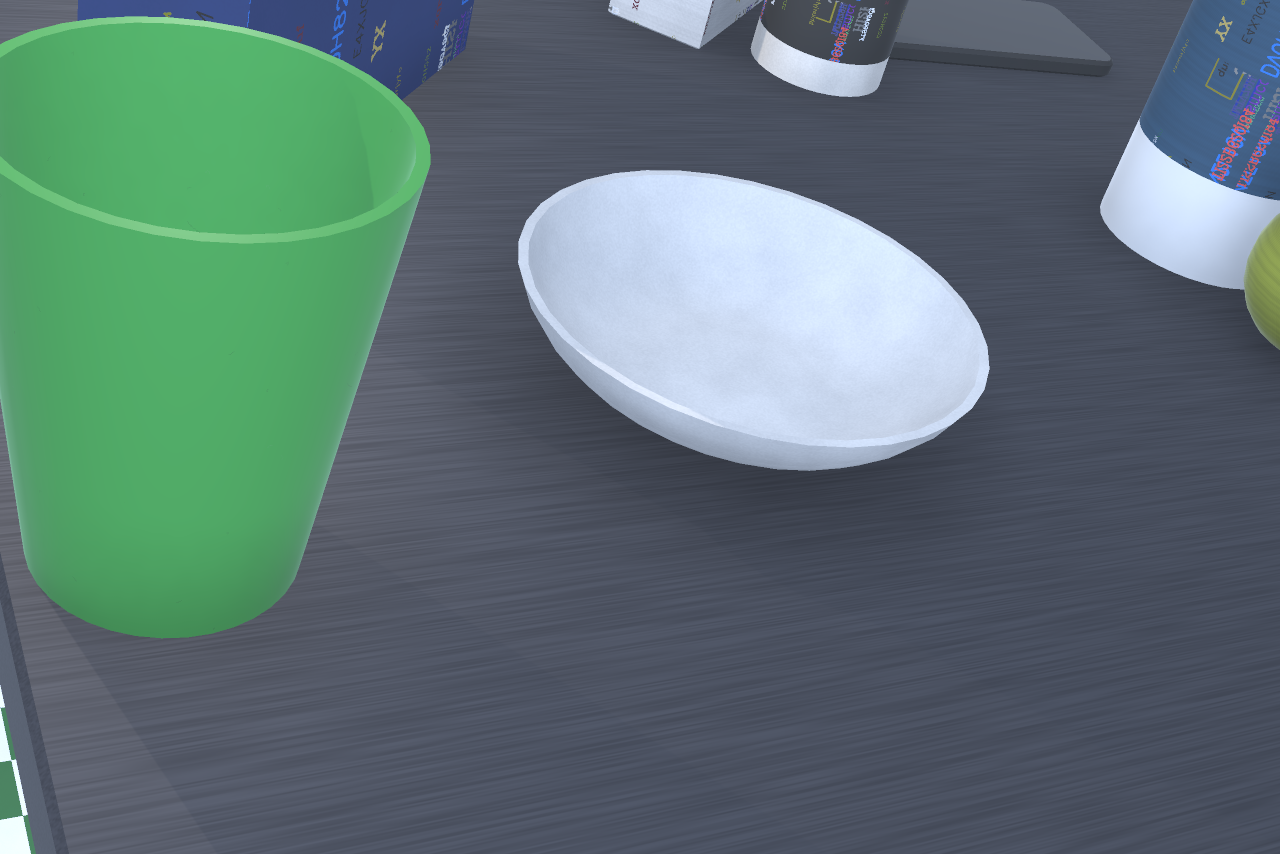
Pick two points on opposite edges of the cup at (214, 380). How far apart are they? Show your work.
Physical span ≈ 13.6 cm
Edge pixels: (214, 632), (215, 23)
Span in the image = √((215 - 214)² + (632 - 23)²) = 609 px
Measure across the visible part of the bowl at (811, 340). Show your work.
Physical span ≈ 13.9 cm
Edge pixels: (518, 259), (984, 388)
Span in the image = √((984 - 518)² + (388 - 259)²) = 484 px
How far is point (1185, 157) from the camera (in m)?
0.624
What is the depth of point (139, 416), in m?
0.323
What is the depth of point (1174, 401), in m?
0.563
